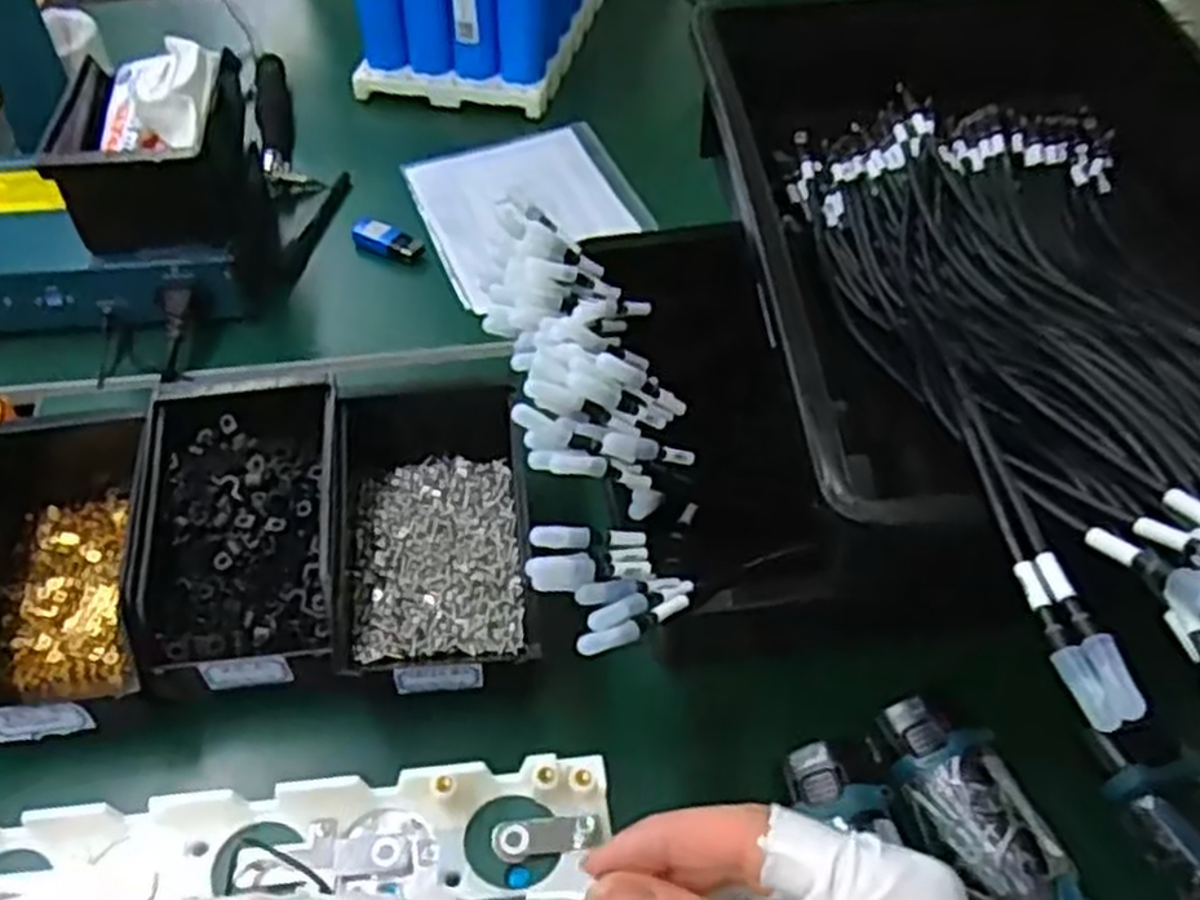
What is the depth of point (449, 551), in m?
0.53
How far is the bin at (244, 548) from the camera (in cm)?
55.0
